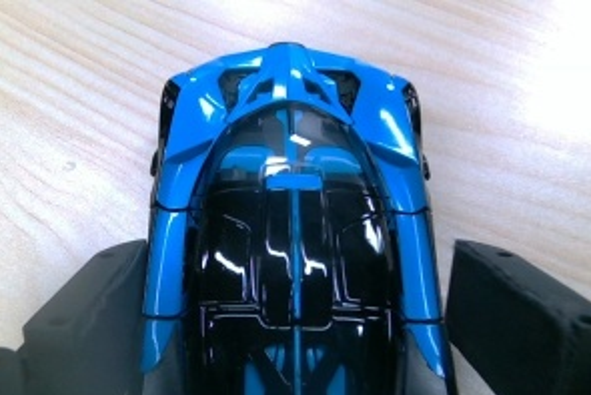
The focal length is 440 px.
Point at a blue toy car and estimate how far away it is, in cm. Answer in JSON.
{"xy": [293, 295], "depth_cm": 7.2}
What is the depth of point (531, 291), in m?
0.07
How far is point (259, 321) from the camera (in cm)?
7.2
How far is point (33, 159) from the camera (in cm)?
13.6
